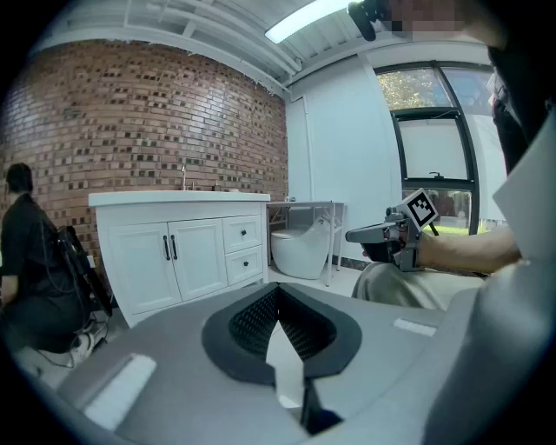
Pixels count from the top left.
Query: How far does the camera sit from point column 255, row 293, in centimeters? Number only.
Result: 9
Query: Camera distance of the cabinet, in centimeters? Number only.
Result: 53
